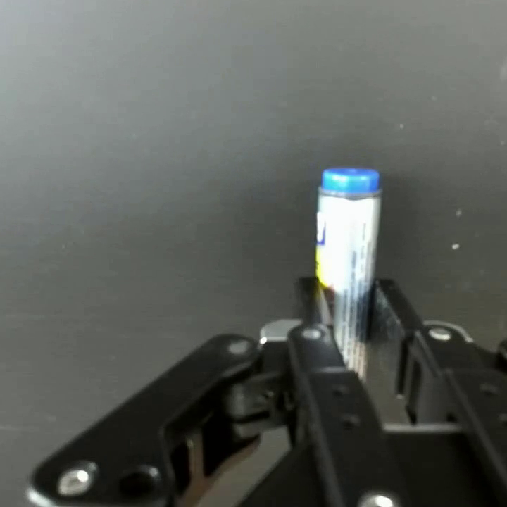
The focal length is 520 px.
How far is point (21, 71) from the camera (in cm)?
17.5
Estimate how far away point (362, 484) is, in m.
0.07
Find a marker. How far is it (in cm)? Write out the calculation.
Location: (348, 206)
Opposite edges: (317, 269), (373, 274)
Apparent size = sqrt((373 - 317)^2 + (274 - 269)^2) = 56 px
Real size ≈ 1.8 cm
Depth = focal length * real size / apparent size = 520 * 1.8 / 56 = 16.7 cm
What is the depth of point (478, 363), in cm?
11.3
